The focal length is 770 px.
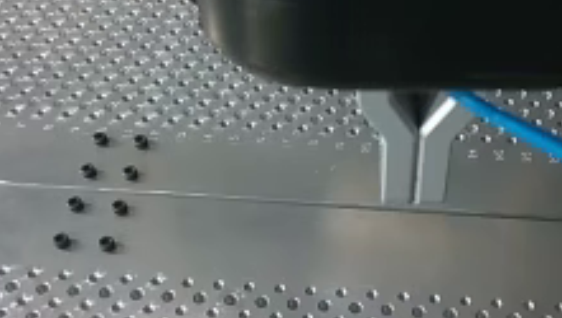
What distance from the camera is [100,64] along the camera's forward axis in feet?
2.116

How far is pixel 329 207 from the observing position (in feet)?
1.776

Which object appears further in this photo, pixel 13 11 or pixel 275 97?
pixel 13 11

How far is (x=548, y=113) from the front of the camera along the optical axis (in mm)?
586

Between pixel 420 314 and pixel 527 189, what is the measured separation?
128 mm

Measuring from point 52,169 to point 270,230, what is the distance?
169 millimetres

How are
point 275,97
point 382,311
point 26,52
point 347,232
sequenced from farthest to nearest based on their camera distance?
point 26,52, point 275,97, point 347,232, point 382,311

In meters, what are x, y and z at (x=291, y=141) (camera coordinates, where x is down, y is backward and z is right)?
(-0.013, -0.582, 0.008)

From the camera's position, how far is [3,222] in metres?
0.549

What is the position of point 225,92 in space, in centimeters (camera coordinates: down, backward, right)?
(-5.2, -61.8, -4.4)

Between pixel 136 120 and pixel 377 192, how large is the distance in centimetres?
19.4

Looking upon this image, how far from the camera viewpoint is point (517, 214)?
52.8 centimetres

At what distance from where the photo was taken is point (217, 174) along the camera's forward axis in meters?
0.566

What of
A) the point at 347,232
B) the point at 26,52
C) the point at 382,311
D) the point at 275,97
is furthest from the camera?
the point at 26,52

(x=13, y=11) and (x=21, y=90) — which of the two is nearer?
(x=21, y=90)

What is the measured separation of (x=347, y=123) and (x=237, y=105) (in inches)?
3.43

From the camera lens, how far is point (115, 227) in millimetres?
541

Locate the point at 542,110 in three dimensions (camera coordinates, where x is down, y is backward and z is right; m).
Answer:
(-0.038, -0.589, 0.205)

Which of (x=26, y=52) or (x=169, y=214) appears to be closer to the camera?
(x=169, y=214)

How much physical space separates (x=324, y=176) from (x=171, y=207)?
0.109 metres

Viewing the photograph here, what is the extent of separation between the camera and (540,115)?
0.585 metres

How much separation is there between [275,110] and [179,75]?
3.47 inches

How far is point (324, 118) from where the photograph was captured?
595 millimetres
